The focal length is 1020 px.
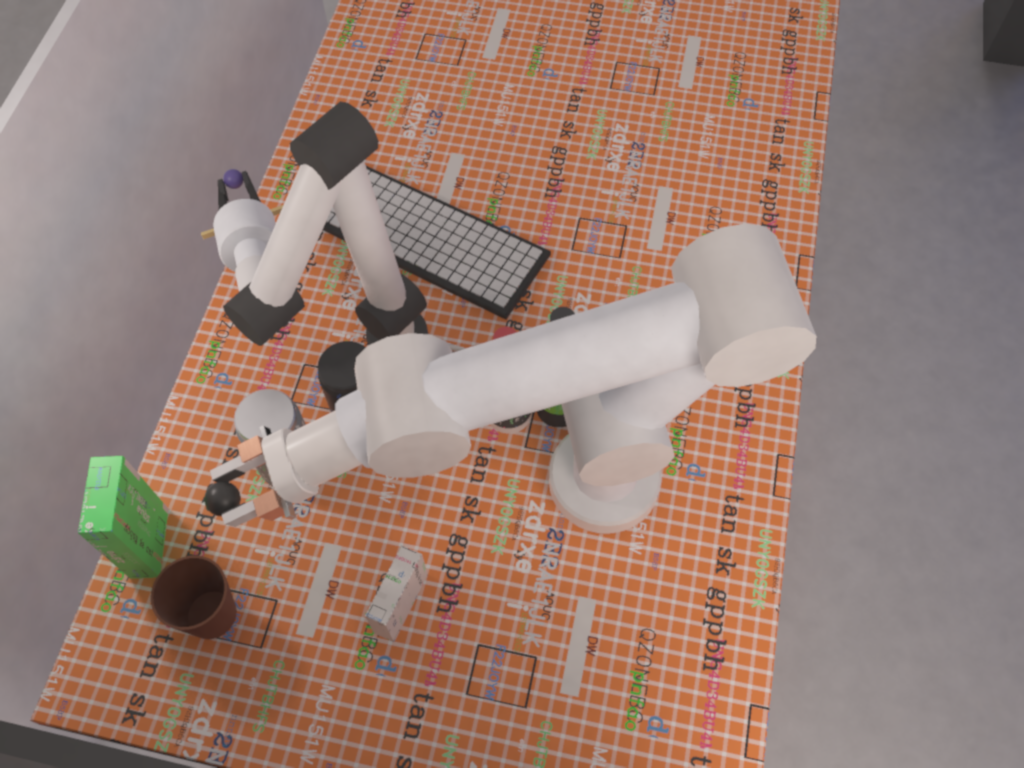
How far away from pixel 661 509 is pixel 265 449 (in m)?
0.510

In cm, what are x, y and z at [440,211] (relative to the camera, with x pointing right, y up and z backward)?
(-10.7, 25.8, -151.9)

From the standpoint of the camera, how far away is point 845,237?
250.6 centimetres

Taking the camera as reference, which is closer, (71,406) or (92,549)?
(71,406)

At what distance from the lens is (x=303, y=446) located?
1.090 metres

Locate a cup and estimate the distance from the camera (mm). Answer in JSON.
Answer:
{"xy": [194, 597], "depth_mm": 1252}

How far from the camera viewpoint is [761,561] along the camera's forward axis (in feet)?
4.172

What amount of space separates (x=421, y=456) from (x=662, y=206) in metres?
0.662

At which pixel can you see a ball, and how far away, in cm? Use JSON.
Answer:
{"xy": [221, 497], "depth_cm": 112.2}

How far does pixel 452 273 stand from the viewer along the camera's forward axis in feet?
4.820

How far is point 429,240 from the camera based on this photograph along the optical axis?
1494 millimetres

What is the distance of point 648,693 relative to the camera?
119.8 centimetres

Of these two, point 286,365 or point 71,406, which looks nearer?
point 286,365

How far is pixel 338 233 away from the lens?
1508 millimetres

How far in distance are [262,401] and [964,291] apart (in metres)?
1.842

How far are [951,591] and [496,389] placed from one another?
1.457 metres

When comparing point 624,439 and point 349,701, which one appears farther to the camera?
point 349,701

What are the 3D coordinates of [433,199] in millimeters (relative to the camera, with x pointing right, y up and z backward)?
(-119, 279, -1534)

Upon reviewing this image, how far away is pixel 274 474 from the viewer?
1095 millimetres
